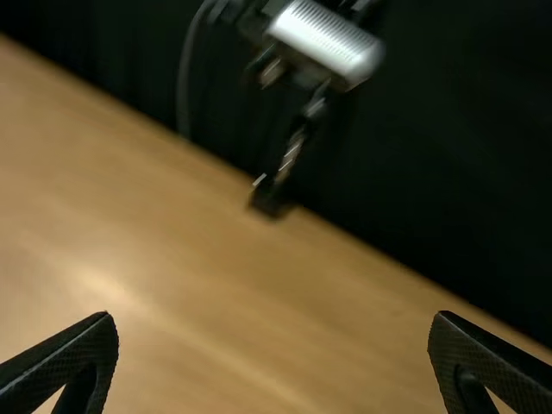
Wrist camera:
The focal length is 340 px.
Q1. From the camera's point of view, how much farther is the point at (176,69) than the point at (108,188)?
A) 1.9 in B) 6.3 in C) 3.4 in D) 11.6 in
A1. C

Q2. Between the point at (160,369) and the point at (133,141), what's closest to the camera?
A) the point at (160,369) B) the point at (133,141)
A2. A

Q3. Tell me the distance from the camera to the point at (104,135).
A) 19.4 in B) 13.2 in C) 28.5 in D) 9.0 in
A3. A

Q4. Depth to the point at (435,387), please.
A) 34.9 in B) 15.5 in C) 10.3 in D) 23.3 in
A4. B

